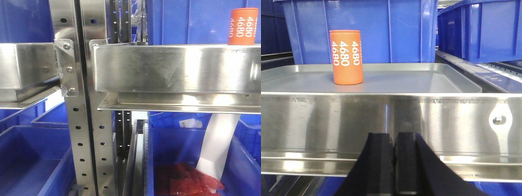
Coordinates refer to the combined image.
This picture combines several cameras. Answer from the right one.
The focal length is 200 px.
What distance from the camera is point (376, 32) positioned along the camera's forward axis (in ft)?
1.46

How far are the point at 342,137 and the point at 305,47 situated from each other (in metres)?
0.33

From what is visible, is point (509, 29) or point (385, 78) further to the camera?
point (509, 29)

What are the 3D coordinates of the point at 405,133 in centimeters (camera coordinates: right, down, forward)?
(0.8, 2.3, 10.9)

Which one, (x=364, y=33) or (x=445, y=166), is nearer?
(x=445, y=166)

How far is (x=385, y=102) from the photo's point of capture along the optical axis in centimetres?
20.3

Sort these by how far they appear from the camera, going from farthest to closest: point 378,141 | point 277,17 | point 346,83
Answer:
point 277,17
point 346,83
point 378,141

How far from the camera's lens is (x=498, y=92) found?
214 mm

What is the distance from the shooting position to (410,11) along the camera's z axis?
422 millimetres

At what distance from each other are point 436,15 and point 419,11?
37 mm

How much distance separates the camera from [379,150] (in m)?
0.09

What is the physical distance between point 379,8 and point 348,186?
0.41m

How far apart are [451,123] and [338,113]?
0.11 m

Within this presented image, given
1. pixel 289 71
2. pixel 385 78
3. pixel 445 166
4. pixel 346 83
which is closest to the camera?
pixel 445 166

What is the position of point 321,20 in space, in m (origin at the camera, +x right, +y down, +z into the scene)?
(-0.154, -0.154, 0.446)

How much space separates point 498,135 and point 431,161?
14.8 centimetres

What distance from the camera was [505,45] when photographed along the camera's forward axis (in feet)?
1.82

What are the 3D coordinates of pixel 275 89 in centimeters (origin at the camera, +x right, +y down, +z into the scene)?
(-17.3, -0.3, 30.5)

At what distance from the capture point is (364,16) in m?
0.43

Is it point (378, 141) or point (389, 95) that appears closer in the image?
point (378, 141)

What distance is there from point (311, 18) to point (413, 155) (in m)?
0.44

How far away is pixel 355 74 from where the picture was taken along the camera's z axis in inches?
12.32

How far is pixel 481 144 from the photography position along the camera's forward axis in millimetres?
202
